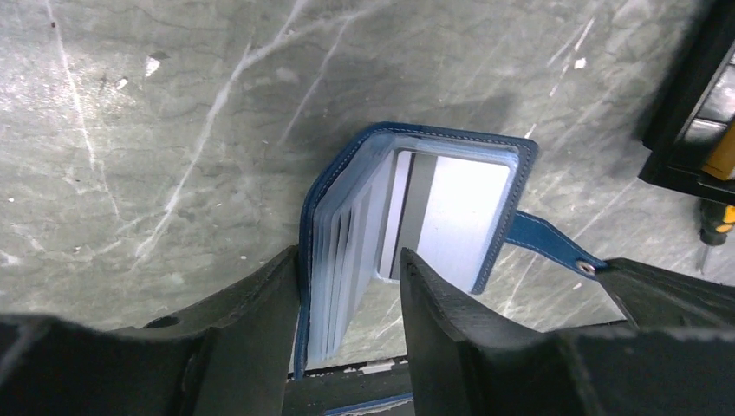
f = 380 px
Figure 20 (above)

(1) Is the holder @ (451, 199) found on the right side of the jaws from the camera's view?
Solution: yep
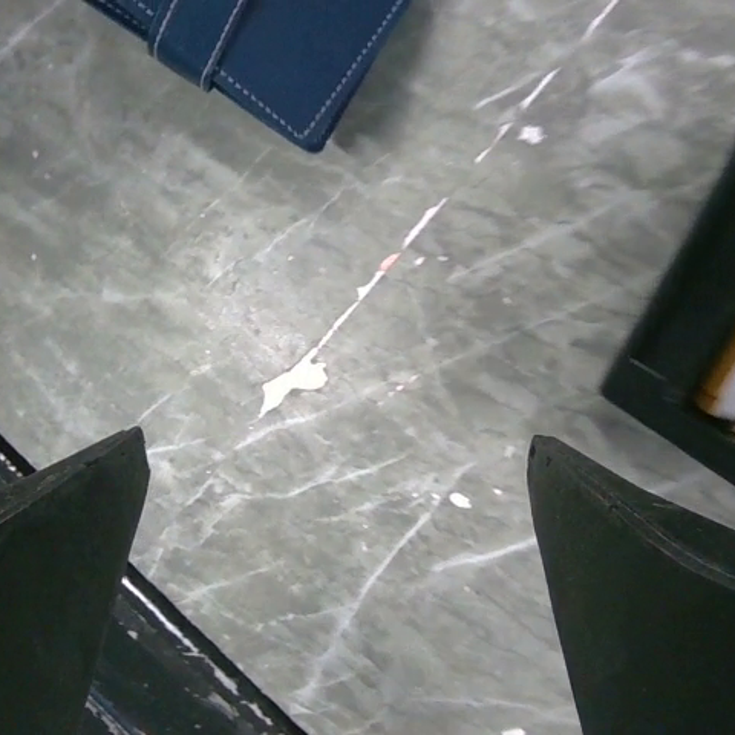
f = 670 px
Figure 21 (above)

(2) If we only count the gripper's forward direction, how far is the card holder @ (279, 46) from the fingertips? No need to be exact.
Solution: 135 mm
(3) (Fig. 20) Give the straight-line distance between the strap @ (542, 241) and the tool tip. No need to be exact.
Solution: 115 mm
